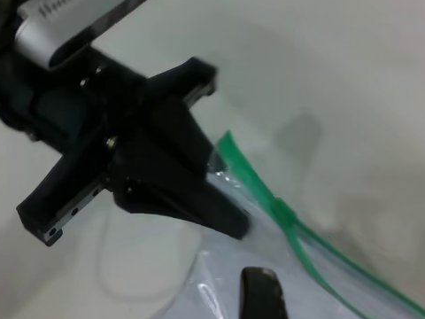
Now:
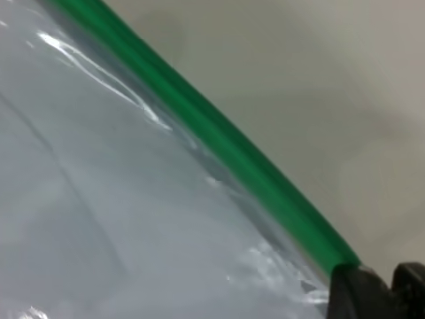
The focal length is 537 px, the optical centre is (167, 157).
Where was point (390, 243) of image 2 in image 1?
out of view
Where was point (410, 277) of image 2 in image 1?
on the gripper
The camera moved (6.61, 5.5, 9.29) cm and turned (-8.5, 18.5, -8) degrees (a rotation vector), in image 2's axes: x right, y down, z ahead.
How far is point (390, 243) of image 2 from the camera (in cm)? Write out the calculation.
In image 1: out of view, so can't triangulate
Depth ≈ 17.4 cm
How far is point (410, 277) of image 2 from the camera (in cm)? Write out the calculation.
In image 1: it moves with the camera, so can't triangulate
Depth ≈ 11.9 cm
